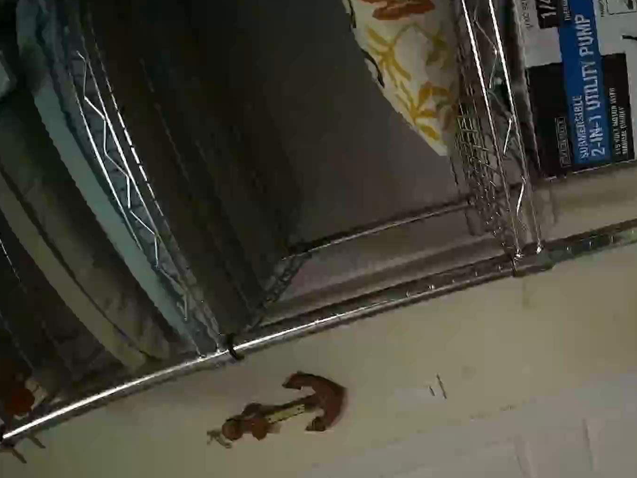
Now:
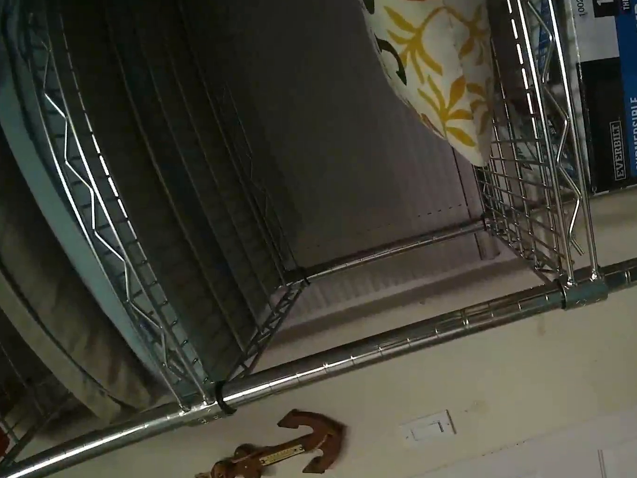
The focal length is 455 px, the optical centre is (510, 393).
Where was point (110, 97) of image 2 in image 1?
[137, 96]
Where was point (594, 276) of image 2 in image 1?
[539, 250]
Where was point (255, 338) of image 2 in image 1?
[262, 302]
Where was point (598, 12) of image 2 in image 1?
[542, 24]
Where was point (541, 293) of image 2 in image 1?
[495, 263]
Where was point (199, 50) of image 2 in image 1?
[211, 46]
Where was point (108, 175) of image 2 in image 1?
[139, 163]
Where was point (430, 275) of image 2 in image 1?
[422, 249]
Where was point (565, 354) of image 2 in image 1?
[547, 326]
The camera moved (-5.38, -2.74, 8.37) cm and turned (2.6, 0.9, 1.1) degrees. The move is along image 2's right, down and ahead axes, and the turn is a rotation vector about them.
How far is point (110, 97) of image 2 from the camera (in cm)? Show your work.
In image 1: (137, 96)
Lens distortion: too large to triangulate
Estimated depth ≈ 32.6 cm
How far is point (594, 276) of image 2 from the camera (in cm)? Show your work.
In image 1: (539, 250)
Lens distortion: small
Without the rotation = (539, 250) rotated by (-2.6, -0.9, -1.1) degrees = (529, 272)
Shift in x = 529 − 594 = -65 px
Pixels from centre = 529 − 510 = 19 px
Depth = (focal length × move right − pixels from centre × move ahead) / shift = (455 × (-5.38) − 19 × 8.37) / (-65) = (-2447.9 − 159.03) / (-65) = -2606.93 / (-65) = 40.1 cm
